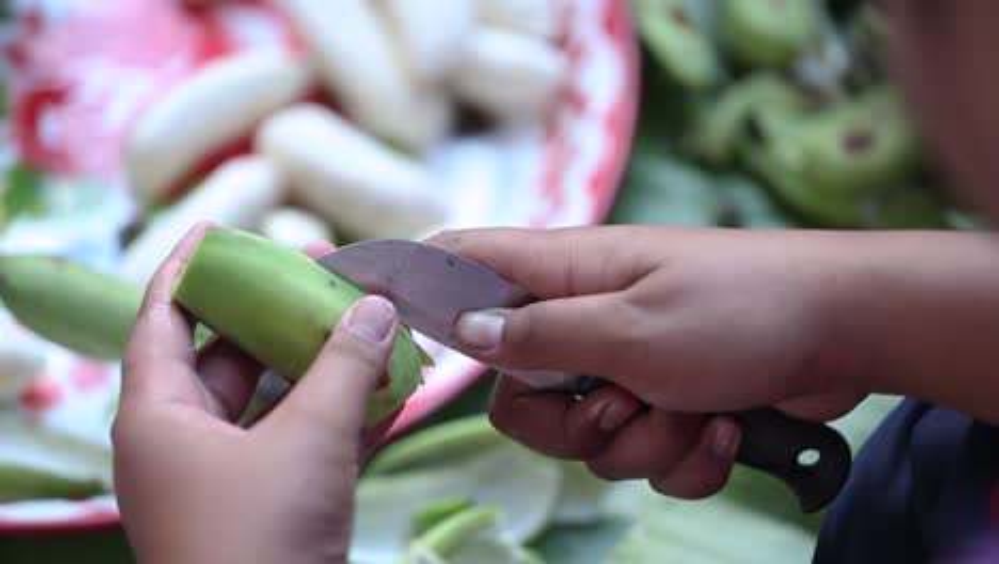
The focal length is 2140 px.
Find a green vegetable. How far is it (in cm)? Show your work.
Position in the image: (282, 308)
Endpoints: (191, 257), (417, 385)
Span in the image = sqrt((417 - 191)^2 + (385 - 257)^2) = 260 px
Actual span: about 8.5 cm
Distance from the camera = focal length * actual span / span in the image = 2140 * 8.5 / 260 = 70.0 cm
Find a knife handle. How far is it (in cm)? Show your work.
Position in the image: (782, 449)
Endpoints: (575, 379), (848, 475)
Span in the image = sqrt((848 - 575)^2 + (475 - 379)^2) = 289 px
Actual span: about 10.2 cm
Distance from the camera = focal length * actual span / span in the image = 2140 * 10.2 / 289 = 75.5 cm
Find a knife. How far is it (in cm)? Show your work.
Position in the image: (481, 287)
Endpoints: (340, 248), (844, 479)
Span in the image = sqrt((844 - 340)^2 + (479 - 248)^2) = 554 px
Actual span: about 18.7 cm
Distance from the camera = focal length * actual span / span in the image = 2140 * 18.7 / 554 = 72.2 cm
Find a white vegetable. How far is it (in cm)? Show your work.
Position in the image: (351, 174)
Endpoints: (263, 124), (438, 223)
Span in the image = sqrt((438 - 263)^2 + (223 - 124)^2) = 201 px
Actual span: about 10.4 cm
Distance from the camera = focal length * actual span / span in the image = 2140 * 10.4 / 201 = 110.7 cm
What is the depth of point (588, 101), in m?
1.16
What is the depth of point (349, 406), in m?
0.66
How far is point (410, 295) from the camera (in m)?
0.72
